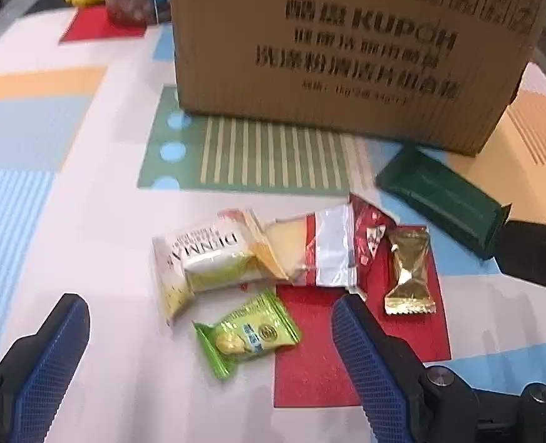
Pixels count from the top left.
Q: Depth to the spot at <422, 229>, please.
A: Roughly 230 mm
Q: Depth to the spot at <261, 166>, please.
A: Roughly 246 mm
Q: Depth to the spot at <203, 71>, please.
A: Roughly 230 mm
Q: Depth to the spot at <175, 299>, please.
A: Roughly 168 mm
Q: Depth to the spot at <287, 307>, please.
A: Roughly 195 mm
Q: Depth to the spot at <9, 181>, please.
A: Roughly 220 mm
